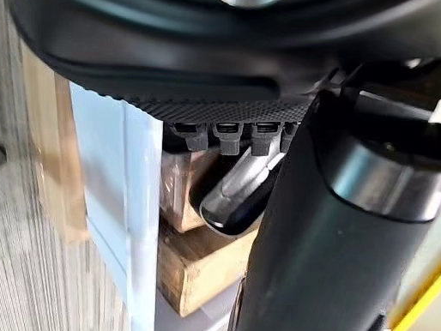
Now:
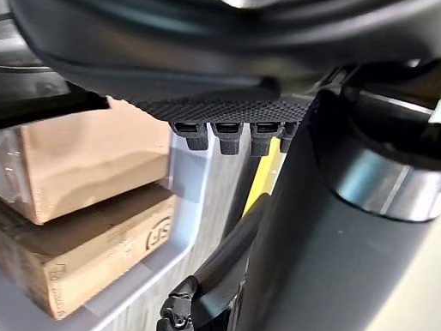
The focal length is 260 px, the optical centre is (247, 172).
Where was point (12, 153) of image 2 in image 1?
[175, 170]
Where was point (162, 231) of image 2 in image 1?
hidden
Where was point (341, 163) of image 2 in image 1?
on the gripper
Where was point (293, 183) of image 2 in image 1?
on the gripper
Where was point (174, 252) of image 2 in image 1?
hidden
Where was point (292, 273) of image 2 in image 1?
on the gripper
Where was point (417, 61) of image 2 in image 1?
on the gripper
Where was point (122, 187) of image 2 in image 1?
hidden
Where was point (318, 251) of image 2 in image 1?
on the gripper
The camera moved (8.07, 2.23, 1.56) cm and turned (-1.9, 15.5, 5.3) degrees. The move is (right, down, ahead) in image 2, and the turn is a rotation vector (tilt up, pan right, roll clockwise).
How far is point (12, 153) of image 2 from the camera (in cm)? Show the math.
In image 1: (175, 170)
Lens distortion: small
Without the rotation = (175, 170) rotated by (1.9, -15.5, -5.3) degrees = (91, 172)
Parallax in x = 91 - 12 = 79 px
Pixels from centre = 91 - 247 = -156 px
Depth = (focal length · move right - pixels from centre · move ahead) / parallax = (260 · 8.07 - (-156) · 1.56) / 79 = (2098.2 - (-243.36)) / 79 = 2341.56 / 79 = 29.6 cm
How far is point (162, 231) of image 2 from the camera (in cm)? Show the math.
In image 1: hidden, so can't triangulate
Depth by eye ≈ 54.8 cm
